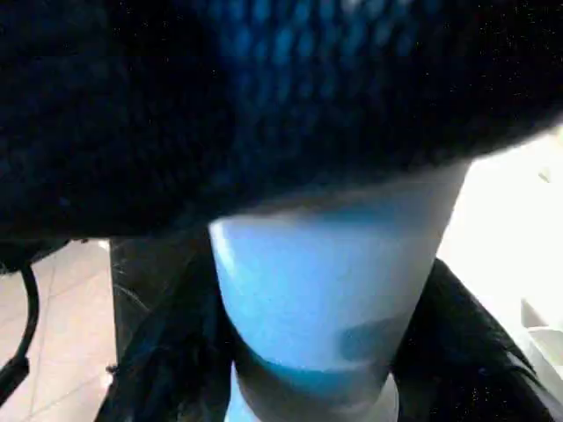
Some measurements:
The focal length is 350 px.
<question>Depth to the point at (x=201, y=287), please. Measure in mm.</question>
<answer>Around 75 millimetres</answer>
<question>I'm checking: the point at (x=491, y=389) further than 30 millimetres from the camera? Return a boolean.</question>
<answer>True</answer>
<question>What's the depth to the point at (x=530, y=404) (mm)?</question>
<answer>Around 55 millimetres</answer>
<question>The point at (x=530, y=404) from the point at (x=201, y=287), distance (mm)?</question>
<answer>Around 62 millimetres</answer>
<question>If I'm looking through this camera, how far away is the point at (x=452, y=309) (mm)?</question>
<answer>Around 71 millimetres</answer>
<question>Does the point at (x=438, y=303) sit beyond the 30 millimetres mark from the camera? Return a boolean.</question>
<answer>True</answer>
